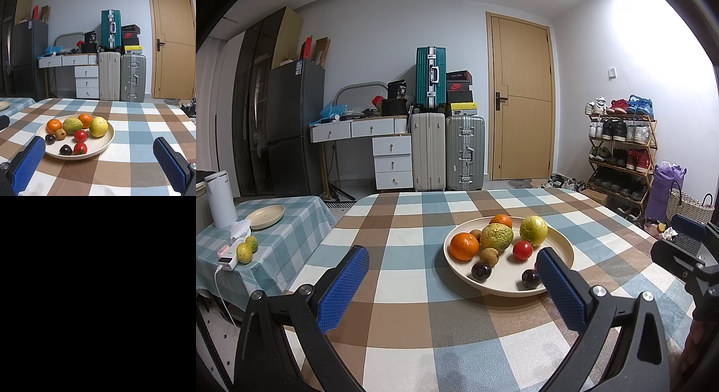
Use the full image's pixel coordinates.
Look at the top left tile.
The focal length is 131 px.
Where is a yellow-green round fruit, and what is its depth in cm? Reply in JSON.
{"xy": [98, 126], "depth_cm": 31.1}
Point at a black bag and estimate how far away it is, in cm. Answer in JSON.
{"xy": [91, 38], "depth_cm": 170.8}
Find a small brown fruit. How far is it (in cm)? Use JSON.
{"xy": [61, 134], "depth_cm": 30.4}
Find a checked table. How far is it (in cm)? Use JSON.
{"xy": [136, 178], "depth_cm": 19.7}
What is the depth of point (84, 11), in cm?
196.2
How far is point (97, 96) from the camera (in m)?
1.920
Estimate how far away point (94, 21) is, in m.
2.004
